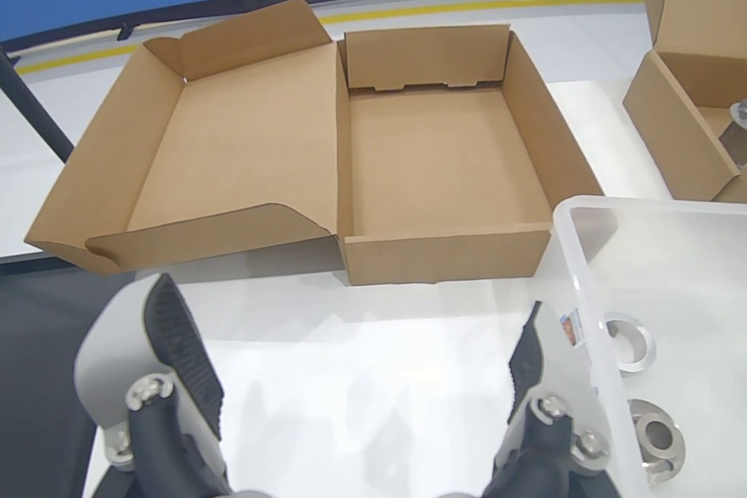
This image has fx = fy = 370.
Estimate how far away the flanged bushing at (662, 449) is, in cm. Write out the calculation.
Real size: about 5.1 cm
Edges: (651, 403), (670, 478)
Size in the image = sqrt((670 - 651)^2 + (478 - 403)^2) = 77 px
Depth = focal length * real size / size in the image = 370 * 5.1 / 77 = 24.5 cm
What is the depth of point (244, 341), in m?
0.31
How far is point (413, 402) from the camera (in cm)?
27.2
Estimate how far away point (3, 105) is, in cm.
134.3
